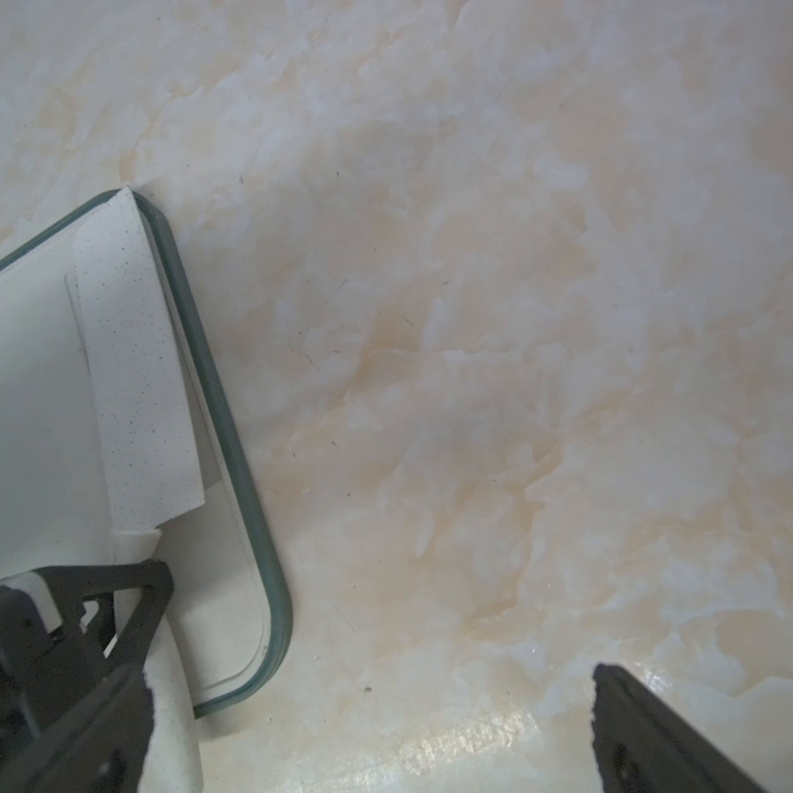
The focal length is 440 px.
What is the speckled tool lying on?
a cutting board
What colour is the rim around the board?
The rim is a dark grey-green.
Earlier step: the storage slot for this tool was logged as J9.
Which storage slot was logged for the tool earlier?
The storage slot logged earlier was J9.
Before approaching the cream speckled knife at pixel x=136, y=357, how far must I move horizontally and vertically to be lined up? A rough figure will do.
Correction is 137 millimetres left and 1 millimetre up.
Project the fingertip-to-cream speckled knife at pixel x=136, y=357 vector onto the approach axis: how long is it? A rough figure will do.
I'd say 171 millimetres.
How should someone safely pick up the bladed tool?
Hold it by the handle and keep fingers away from the blade's edge.
